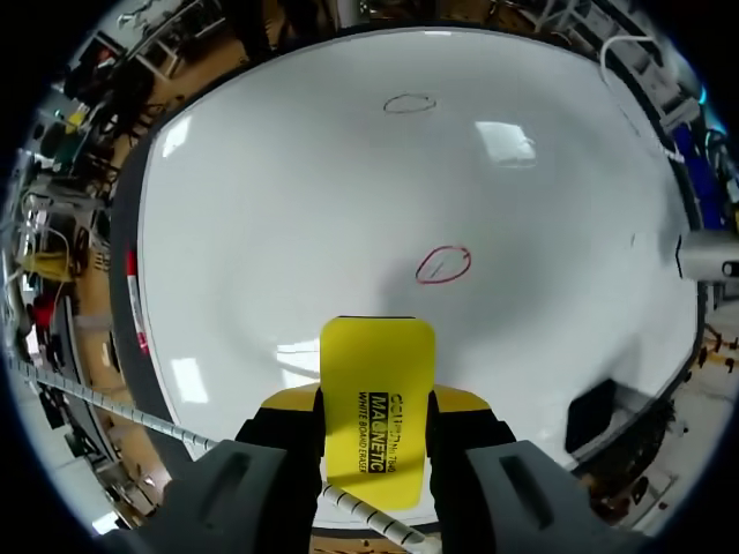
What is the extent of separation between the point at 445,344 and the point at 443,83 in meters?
0.24

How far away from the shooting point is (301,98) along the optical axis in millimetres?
189

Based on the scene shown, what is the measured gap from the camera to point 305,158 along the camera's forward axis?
0.19 m

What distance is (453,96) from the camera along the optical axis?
175 millimetres

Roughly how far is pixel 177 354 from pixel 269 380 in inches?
5.09

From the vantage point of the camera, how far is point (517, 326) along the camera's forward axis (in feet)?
0.54

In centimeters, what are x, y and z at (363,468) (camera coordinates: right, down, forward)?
(-0.5, 8.0, 8.2)

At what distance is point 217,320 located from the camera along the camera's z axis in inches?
7.44

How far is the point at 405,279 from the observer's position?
0.575 ft

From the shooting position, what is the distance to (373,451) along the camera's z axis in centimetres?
8.4

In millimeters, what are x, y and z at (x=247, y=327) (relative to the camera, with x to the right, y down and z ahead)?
(-109, 38, 186)

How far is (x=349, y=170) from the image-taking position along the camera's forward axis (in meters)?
0.18

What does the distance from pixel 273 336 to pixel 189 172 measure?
218 mm

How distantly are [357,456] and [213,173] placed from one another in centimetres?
27.3

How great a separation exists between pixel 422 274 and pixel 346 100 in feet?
0.58

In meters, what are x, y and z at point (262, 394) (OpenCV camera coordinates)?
(-0.100, 0.099, 0.183)

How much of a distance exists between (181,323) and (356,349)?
222mm

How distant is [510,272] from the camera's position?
0.550 feet
